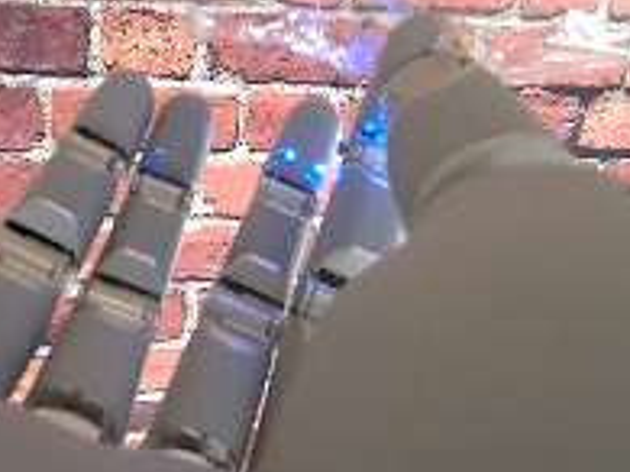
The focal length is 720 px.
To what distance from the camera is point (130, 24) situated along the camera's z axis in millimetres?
656

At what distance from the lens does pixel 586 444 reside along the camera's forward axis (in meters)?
0.050

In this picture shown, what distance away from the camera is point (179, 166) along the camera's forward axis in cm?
14.5

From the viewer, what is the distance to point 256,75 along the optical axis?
2.343 ft

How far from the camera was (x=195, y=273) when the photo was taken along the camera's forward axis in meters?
0.776

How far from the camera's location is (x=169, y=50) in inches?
26.62
